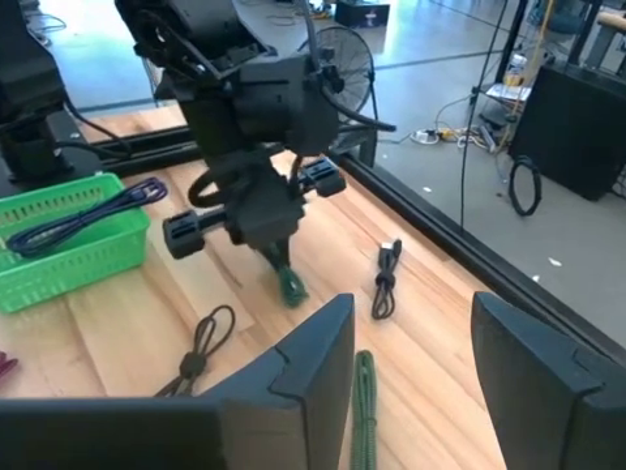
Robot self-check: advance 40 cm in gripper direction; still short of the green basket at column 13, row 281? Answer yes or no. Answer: no
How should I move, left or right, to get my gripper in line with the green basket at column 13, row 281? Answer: It's left for the green basket at column 13, row 281.
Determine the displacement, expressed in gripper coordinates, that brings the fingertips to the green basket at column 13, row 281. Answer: Move 32.6 cm left, 10.8 cm down and 23.1 cm forward.
